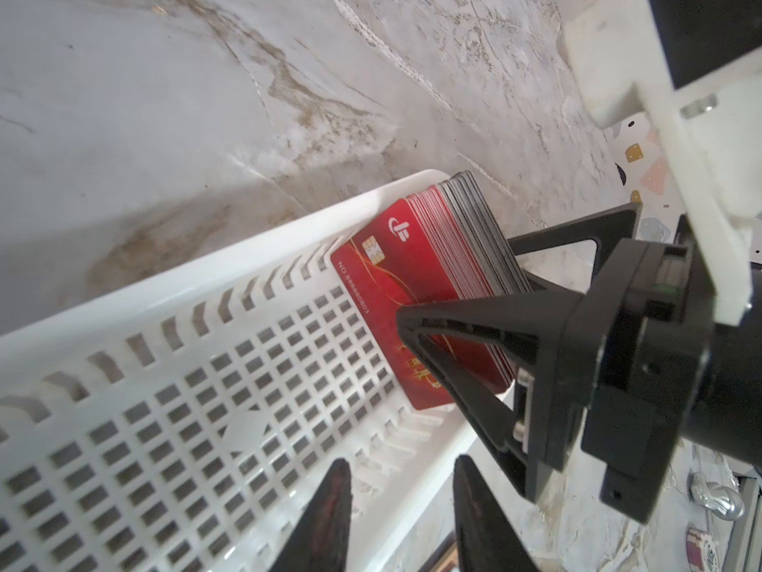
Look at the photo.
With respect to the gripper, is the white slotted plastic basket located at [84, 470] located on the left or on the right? left
